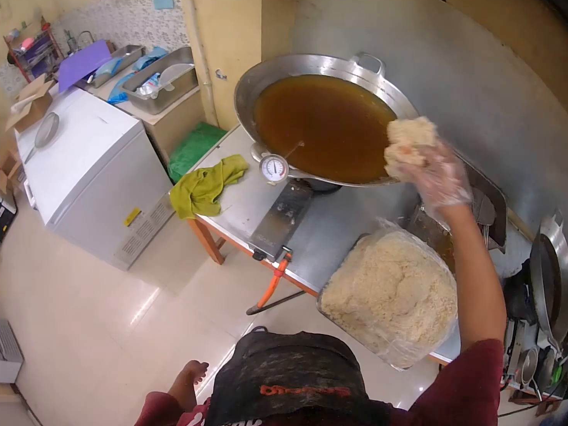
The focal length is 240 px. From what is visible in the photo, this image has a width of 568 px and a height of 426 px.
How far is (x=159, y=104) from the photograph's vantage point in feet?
3.159

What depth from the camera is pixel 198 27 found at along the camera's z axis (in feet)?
2.522

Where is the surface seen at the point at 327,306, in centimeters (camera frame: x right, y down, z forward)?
(10.9, 23.0, 54.7)

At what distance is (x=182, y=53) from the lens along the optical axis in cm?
110.2

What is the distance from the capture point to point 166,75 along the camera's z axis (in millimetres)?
1073

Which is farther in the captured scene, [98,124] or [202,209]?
[98,124]

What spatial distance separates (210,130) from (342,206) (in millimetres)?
1055

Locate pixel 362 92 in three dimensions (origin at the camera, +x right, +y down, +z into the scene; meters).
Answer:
(0.280, -0.416, 0.717)

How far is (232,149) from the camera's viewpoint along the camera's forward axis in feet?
2.757

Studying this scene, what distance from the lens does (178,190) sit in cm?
71.0

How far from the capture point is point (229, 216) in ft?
2.340

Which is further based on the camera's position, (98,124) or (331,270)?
(98,124)

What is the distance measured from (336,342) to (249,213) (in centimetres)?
50.1

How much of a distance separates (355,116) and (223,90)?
0.671 metres

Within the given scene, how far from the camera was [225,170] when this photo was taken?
2.469 ft

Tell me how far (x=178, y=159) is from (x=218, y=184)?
510 millimetres

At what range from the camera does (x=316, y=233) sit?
73.1 cm

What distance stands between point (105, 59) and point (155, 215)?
1316 mm

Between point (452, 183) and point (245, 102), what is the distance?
532 millimetres

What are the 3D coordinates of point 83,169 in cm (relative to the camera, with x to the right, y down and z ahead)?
(-88.1, -18.9, 75.6)
